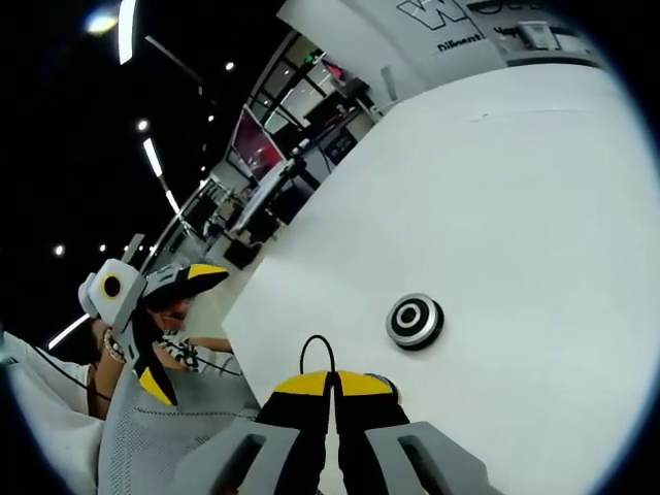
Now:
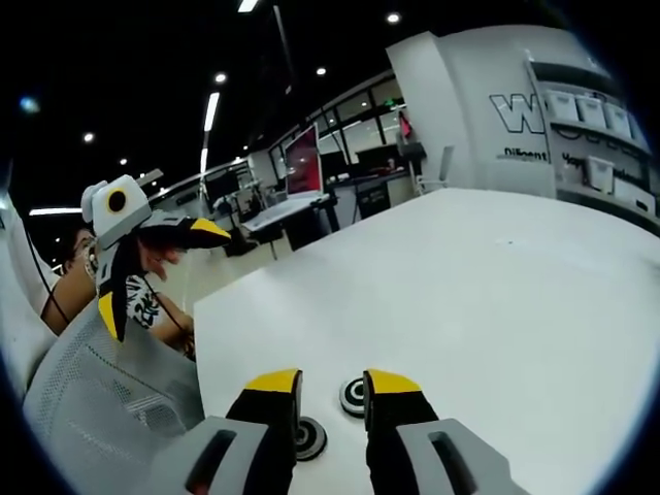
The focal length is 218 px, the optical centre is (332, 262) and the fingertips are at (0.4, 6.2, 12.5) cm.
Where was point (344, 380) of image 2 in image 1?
[386, 316]
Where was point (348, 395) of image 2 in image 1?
[393, 329]
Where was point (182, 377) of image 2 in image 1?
[235, 394]
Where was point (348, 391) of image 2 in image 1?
[392, 325]
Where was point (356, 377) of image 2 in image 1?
[394, 306]
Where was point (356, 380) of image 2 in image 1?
[397, 308]
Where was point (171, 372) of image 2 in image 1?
[225, 394]
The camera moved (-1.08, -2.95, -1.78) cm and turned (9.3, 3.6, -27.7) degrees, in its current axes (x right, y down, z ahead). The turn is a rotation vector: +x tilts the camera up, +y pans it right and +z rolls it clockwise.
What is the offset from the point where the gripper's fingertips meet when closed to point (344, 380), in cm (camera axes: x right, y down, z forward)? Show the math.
In image 1: (386, 316)
Lens distortion: too large to triangulate
Depth ~ 20.3 cm
Right of the camera ~ 1.3 cm
Down from the camera ~ 12.2 cm
Offset = (right, down, depth) - fingertips = (1.3, 12.2, 20.3) - (0.4, 6.2, 12.5) = (0.9, 6.0, 7.8) cm
Is that point where the fingertips would close? no
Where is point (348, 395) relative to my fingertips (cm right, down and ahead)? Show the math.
In image 1: (393, 329)
Lens distortion: large, but it mostly cancels out here
Without the rotation = (393, 329) rotated by (-9.3, -3.6, 27.7) degrees = (334, 387)
Disparity in x = 334 - 348 = -14 px
Pixels from centre = 334 - 332 = 2 px
Depth = (focal length * move right - pixels from centre * move ahead) / disparity = (218 * (-1.08) - 2 * (-1.78)) / (-14) = (-235.44 - (-3.56)) / (-14) = -231.88 / (-14) = 16.6 cm
Right of the camera ~ 1.3 cm
Down from the camera ~ 11.7 cm
Offset = (right, down, depth) - fingertips = (1.3, 11.7, 16.6) - (0.4, 6.2, 12.5) = (0.9, 5.5, 4.1) cm
Is that point where the fingertips would close? no
